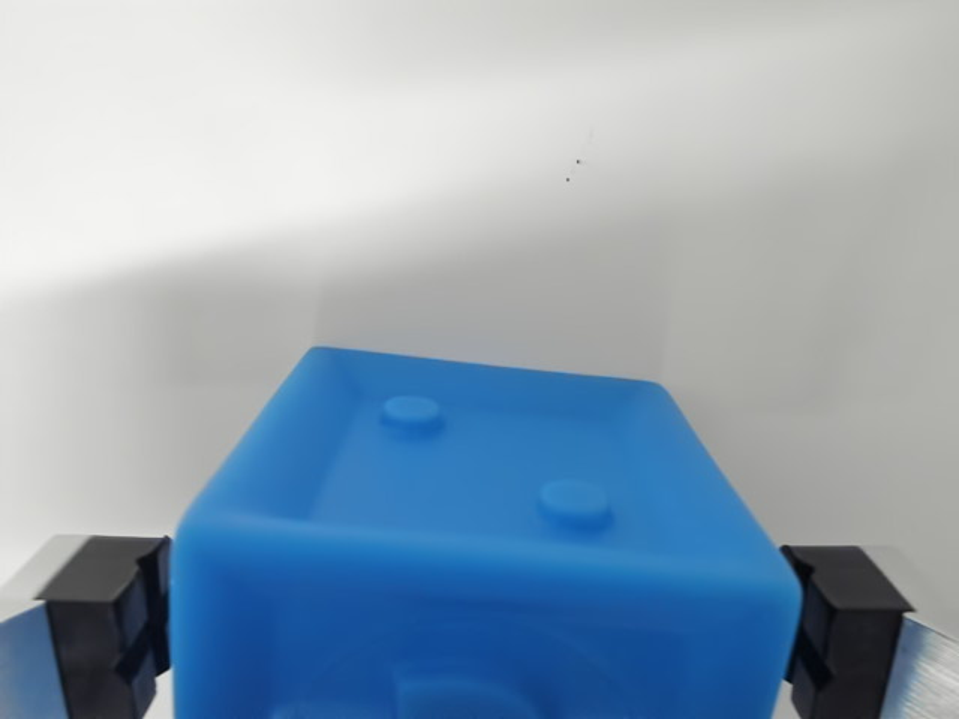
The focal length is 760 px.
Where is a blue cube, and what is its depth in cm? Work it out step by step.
Location: (430, 538)
Edge pixels: (179, 533), (763, 533)
Span in the image = 763 − 179 = 584 px
Actual span ≈ 5.4 cm
Distance = focal length × actual span / span in the image = 760 × 5.4 / 584 = 7.0 cm
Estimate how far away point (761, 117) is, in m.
0.104
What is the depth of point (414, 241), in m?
0.109
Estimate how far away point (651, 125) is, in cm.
10.4
